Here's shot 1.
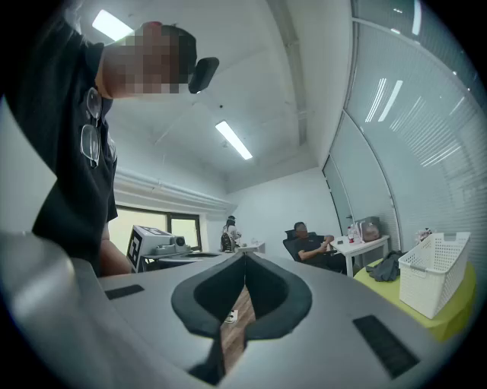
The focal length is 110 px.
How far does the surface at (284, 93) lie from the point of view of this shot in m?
1.69
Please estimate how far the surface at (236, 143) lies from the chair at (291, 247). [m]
2.10
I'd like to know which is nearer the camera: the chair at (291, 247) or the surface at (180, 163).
chair at (291, 247)
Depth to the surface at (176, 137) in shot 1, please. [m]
2.27
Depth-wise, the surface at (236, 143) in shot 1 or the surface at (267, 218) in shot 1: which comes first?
surface at (236, 143) in shot 1
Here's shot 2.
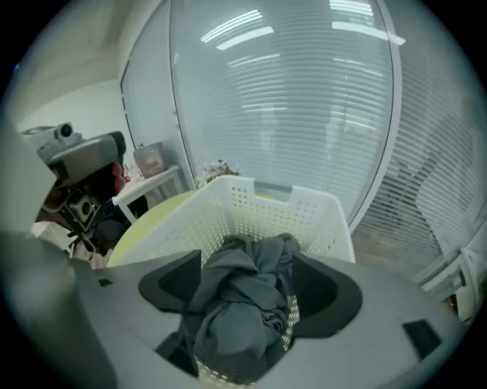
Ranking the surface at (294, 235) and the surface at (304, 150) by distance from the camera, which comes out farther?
surface at (304, 150)
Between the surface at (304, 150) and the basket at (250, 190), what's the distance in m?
0.33
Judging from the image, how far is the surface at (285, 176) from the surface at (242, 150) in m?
0.25
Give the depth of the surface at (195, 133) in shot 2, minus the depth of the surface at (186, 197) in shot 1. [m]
-1.51
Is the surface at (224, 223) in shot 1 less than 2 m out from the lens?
No.
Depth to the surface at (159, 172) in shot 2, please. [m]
0.85
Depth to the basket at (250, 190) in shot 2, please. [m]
0.26
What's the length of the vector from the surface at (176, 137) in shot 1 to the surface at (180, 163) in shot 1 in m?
0.59
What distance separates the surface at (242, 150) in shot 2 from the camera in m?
0.57
